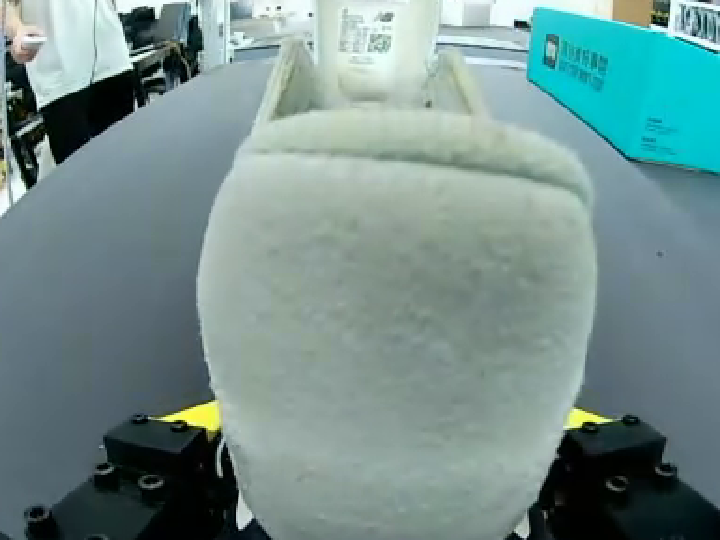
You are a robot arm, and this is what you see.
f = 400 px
(1) Are the camera and pixel 661,79 separated by more than 60 centimeters?
Solution: Nope.
(2) Need to know if pixel 216,182 is further from the camera than pixel 202,380.
Solution: Yep.
(3) How far do you reckon pixel 202,380 is from pixel 561,142? (Unit: cm) Leave out the unit.
Solution: 38.1
(4) Is the separation between pixel 561,142 and the camera under 20 centimeters?
Solution: Nope.
